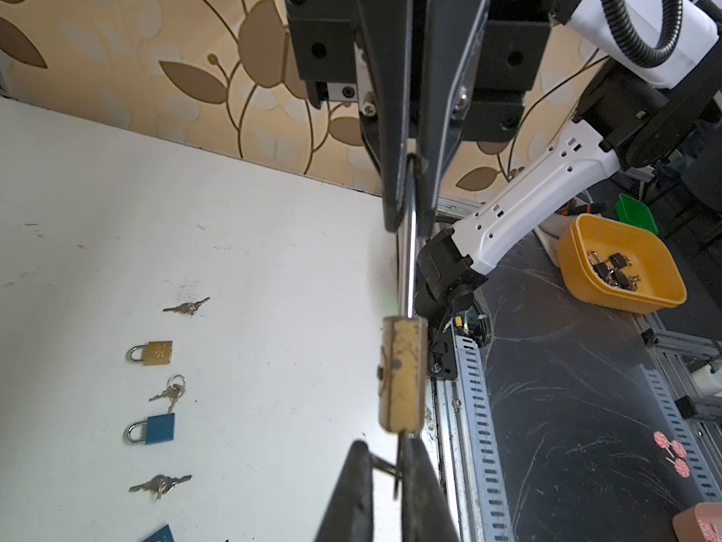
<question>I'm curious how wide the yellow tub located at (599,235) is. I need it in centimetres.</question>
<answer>Approximately 25.9 cm</answer>
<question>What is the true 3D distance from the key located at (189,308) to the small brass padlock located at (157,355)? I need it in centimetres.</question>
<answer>Approximately 6.7 cm</answer>
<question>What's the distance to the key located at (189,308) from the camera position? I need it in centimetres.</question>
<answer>Approximately 46.8 cm</answer>
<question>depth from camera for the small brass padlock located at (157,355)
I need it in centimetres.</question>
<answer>Approximately 41.8 cm</answer>
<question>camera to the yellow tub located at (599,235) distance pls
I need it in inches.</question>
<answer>Approximately 30.4 in</answer>
